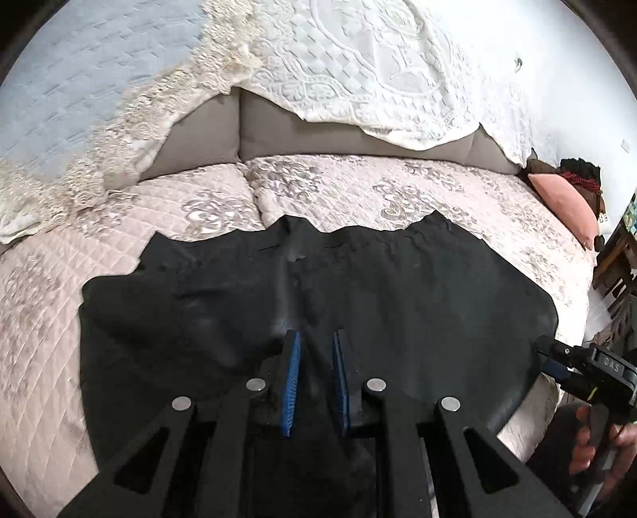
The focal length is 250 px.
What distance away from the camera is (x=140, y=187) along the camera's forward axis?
0.981 ft

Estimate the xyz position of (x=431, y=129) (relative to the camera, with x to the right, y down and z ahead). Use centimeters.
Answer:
(26.4, -31.9, 43.7)

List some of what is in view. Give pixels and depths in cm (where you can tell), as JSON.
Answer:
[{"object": "salmon cushion", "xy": [565, 203]}, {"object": "grey backrest", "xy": [207, 132], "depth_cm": 32.5}, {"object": "black garment", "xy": [319, 303], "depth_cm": 18.2}, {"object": "white embossed throw", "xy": [378, 68], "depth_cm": 32.8}, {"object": "pink quilted sofa cover", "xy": [358, 187], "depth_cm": 35.7}]

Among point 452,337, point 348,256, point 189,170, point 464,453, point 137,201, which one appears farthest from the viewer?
point 189,170

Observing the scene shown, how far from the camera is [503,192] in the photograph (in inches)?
19.92

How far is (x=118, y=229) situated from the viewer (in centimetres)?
23.2

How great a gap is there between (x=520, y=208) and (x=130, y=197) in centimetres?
84.9

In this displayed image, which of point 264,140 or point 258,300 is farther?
point 264,140

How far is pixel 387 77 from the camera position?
1.128 ft

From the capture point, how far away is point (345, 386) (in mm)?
79

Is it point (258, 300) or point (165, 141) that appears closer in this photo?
point (258, 300)

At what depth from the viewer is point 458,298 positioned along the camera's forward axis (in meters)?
0.193

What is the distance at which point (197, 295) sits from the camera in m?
0.168

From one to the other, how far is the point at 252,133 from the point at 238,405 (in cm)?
43.0

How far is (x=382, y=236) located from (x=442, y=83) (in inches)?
19.00

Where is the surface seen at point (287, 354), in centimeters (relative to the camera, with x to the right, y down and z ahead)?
(-1.1, 3.4, 9.5)

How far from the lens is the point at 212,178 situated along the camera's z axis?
1.107 feet
